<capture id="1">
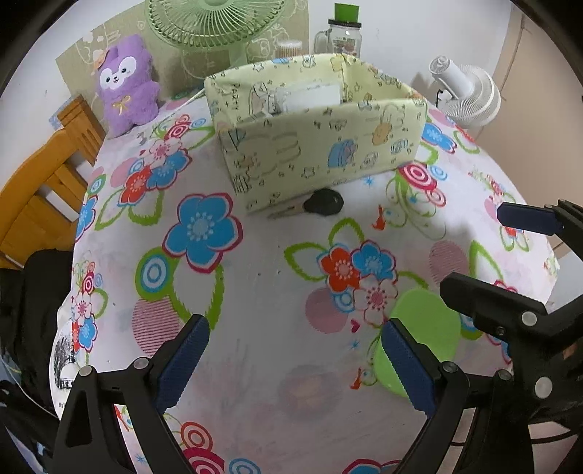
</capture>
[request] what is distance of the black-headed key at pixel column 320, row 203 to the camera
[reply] 8.4 in
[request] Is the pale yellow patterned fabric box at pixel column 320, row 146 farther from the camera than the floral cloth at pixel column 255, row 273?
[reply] no
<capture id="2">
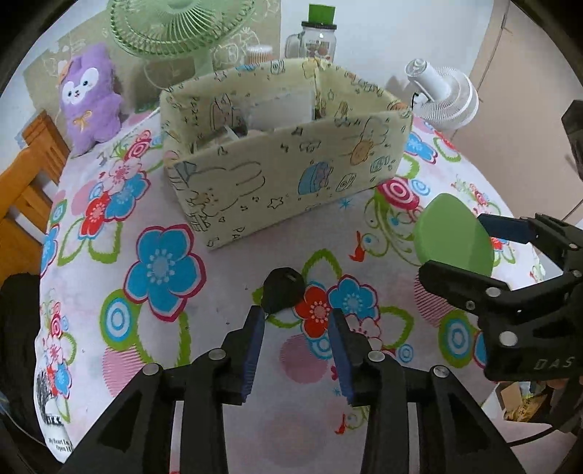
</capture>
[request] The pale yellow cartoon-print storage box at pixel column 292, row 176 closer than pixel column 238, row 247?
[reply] yes
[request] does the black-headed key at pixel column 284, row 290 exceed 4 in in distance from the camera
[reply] yes
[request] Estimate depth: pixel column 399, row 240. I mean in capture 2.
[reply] 7.9 in
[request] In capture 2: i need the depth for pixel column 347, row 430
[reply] 5.0 in
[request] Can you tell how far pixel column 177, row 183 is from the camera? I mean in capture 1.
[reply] 9.3 in
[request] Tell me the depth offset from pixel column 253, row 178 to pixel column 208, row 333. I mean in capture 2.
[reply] 0.9 in
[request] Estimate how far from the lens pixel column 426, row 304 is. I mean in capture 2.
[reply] 6.8 in
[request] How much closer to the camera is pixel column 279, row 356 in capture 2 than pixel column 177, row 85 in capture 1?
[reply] 8.3 in
